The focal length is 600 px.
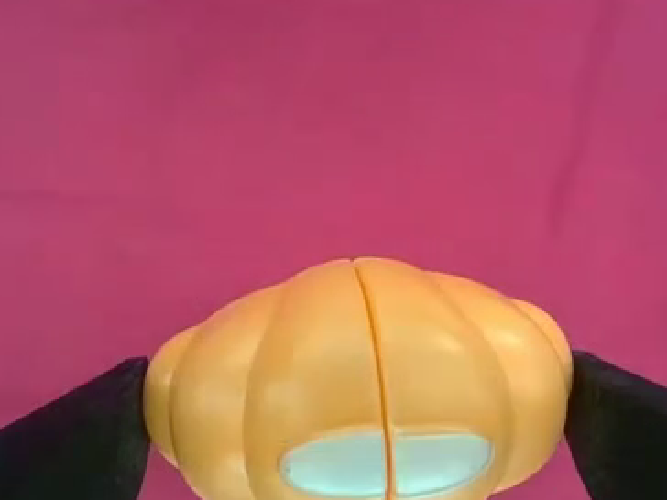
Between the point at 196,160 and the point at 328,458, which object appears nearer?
the point at 328,458

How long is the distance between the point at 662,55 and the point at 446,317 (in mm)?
142

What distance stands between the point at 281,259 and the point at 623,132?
111mm

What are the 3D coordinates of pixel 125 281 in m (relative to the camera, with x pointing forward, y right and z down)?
(0.166, -0.060, 0.009)

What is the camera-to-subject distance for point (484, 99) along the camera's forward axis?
17.8 centimetres

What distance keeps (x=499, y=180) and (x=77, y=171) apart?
121mm

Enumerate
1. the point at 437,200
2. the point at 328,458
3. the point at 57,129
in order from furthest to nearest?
1. the point at 437,200
2. the point at 57,129
3. the point at 328,458

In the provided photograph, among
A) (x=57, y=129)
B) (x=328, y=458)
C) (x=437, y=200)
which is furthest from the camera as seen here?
(x=437, y=200)

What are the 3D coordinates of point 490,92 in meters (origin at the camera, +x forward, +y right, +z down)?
(0.178, 0.045, -0.046)

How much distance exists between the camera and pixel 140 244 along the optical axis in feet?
0.544

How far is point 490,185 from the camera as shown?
181mm

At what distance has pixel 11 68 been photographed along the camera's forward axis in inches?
6.08

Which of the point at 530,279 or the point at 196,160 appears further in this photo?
the point at 530,279

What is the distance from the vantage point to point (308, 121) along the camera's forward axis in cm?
17.0

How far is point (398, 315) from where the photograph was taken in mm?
89

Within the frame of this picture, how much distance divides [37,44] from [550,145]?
5.82 inches

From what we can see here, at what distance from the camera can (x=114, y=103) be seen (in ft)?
0.525

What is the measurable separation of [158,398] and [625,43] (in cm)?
16.8

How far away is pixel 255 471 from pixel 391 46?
0.127m

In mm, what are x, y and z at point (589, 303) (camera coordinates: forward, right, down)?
(191, 80, 17)

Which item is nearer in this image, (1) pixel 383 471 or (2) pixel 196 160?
(1) pixel 383 471

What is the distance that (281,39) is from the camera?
166 millimetres

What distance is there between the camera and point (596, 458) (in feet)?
0.311
